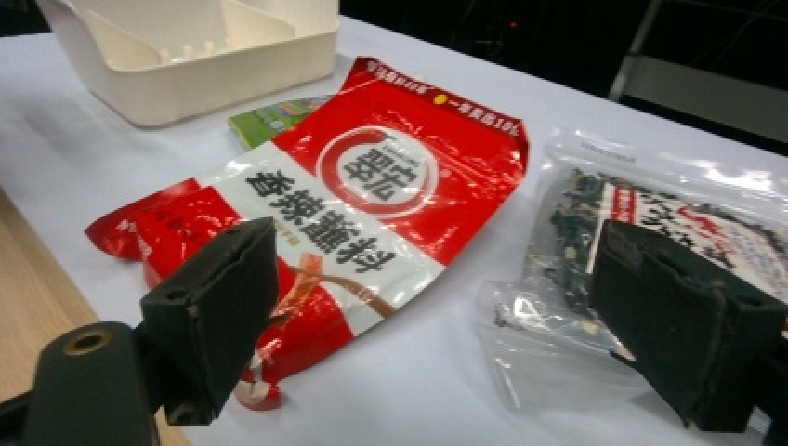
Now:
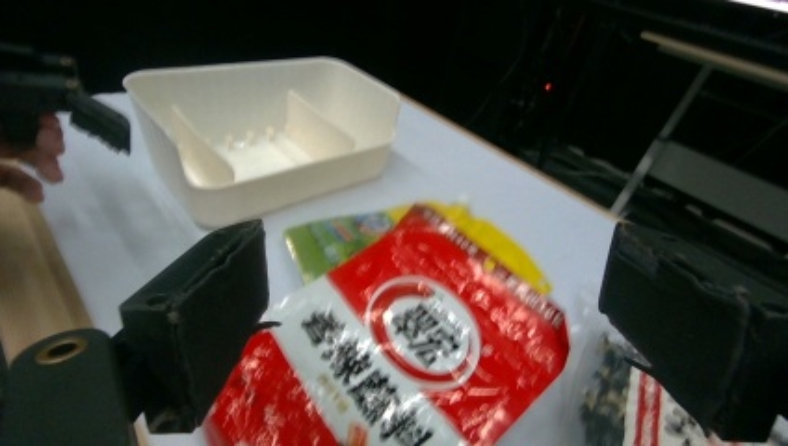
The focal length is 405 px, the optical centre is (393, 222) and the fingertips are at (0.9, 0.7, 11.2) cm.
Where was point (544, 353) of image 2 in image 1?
[504, 161]
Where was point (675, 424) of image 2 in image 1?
[652, 218]
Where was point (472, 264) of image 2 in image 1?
[425, 103]
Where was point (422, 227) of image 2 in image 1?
[369, 80]
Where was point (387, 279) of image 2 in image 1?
[336, 134]
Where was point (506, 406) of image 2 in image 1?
[468, 218]
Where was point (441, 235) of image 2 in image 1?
[389, 83]
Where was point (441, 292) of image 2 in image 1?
[394, 134]
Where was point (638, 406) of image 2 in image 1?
[612, 208]
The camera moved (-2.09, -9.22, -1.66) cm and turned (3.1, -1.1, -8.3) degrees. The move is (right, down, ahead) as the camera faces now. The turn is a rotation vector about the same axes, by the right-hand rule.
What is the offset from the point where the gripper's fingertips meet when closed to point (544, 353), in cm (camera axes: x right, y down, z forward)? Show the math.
In image 1: (504, 161)
Lens distortion: small
Corrected for the turn = (504, 161) rotated by (-3.1, 1.1, 8.3) degrees = (518, 200)
Parallax in y = 200 − 353 = -153 px
Pixels from centre = 200 − 222 = -22 px
Depth = (focal length × move down − pixels from centre × move ahead) / parallax = (405 × (-9.22) − (-22) × (-1.66)) / (-153) = (-3734.1 − 36.52) / (-153) = -3770.62 / (-153) = 24.6 cm
Right of the camera = (x − centre x) × depth / focal length = (544 − 393) × 24.6 / 405 = 9.2 cm
Down from the camera = (y − centre y) × depth / focal length = (353 − 222) × 24.6 / 405 = 8.0 cm
From the fingertips = (right, down, depth) − fingertips = (9.2, 8.0, 24.6) − (0.9, 0.7, 11.2) = (8.3, 7.3, 13.4) cm
If I closed now, would that point be between the fingertips? no
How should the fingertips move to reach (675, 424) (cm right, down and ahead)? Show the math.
In image 1: (652, 218)
Lens distortion: small
Corrected for the turn = (652, 218) rotated by (-3.1, 1.1, 8.3) degrees = (660, 279)
Parallax in y = 279 − 424 = -145 px
Pixels from centre = 279 − 222 = 57 px
Depth = (focal length × move down − pixels from centre × move ahead) / parallax = (405 × (-9.22) − 57 × (-1.66)) / (-145) = (-3734.1 − (-94.62)) / (-145) = -3639.48 / (-145) = 25.1 cm
Right of the camera ≈ 17.7 cm
Down from the camera ≈ 12.7 cm
From the fingertips = (right, down, depth) − fingertips = (17.7, 12.7, 25.1) − (0.9, 0.7, 11.2) = (16.8, 12.0, 13.9) cm
If I closed now, would that point be between the fingertips? no
